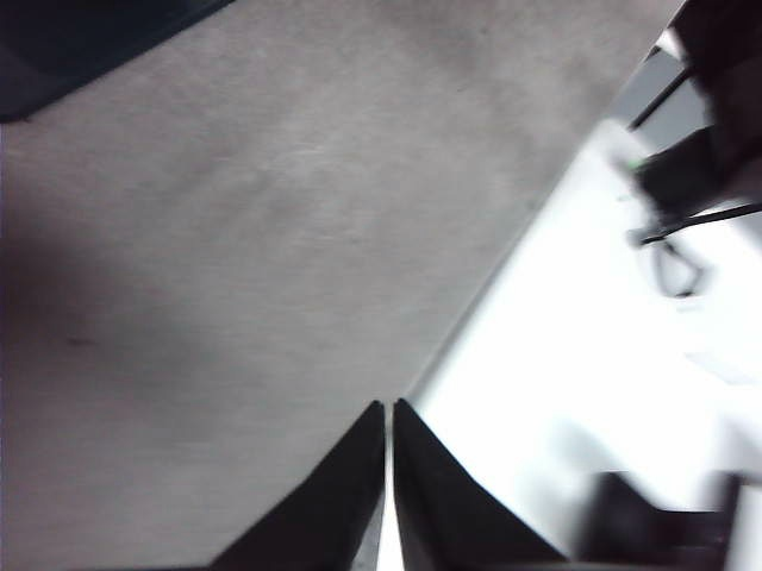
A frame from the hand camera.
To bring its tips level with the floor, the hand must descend 181 millimeters.
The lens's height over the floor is 296 millimeters.
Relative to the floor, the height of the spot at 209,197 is 0 millimeters.
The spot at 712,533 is 65 millimeters above the floor.
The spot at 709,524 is 62 millimeters above the floor.
